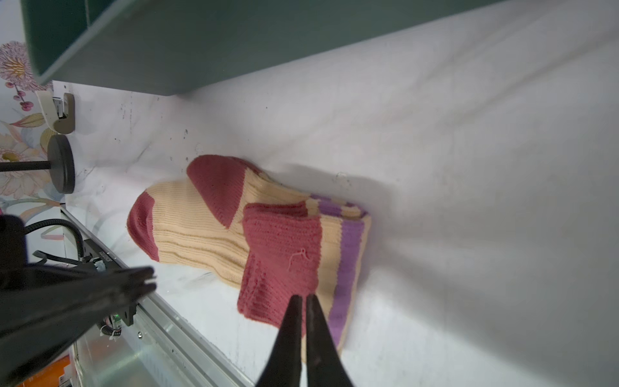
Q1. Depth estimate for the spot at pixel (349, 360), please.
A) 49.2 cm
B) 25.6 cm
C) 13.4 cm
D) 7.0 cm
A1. C

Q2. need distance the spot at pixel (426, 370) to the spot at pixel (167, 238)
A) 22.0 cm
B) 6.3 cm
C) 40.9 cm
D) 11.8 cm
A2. A

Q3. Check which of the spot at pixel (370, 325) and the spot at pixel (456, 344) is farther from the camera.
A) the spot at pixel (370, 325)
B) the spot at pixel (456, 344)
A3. A

